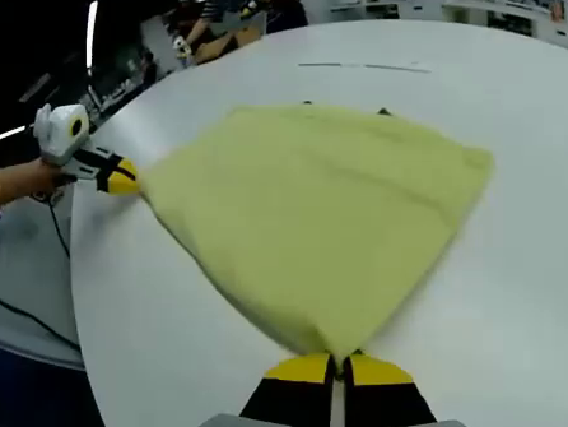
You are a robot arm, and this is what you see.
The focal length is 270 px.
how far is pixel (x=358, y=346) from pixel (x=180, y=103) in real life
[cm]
About 72.1 centimeters.

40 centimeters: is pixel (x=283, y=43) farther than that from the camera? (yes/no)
Yes.

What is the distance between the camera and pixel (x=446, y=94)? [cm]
About 25.2 centimeters.

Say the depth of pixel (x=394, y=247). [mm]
About 138 millimeters.

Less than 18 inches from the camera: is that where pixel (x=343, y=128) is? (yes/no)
Yes.

